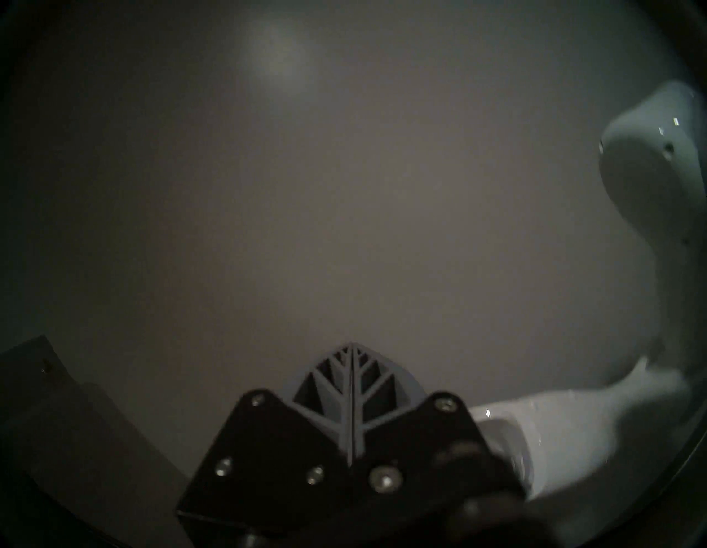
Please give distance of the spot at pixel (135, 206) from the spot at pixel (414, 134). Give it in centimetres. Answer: Approximately 63.7cm
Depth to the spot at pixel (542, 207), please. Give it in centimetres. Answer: Approximately 43.7cm
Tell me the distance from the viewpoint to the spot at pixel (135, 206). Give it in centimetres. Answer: Approximately 56.4cm
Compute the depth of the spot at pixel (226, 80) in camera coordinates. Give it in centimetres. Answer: Approximately 49.6cm
